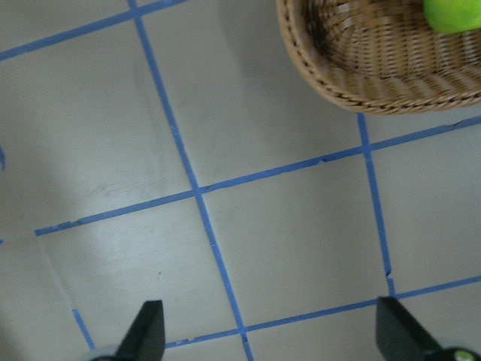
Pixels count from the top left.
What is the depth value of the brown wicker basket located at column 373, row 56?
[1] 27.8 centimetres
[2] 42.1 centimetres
[2]
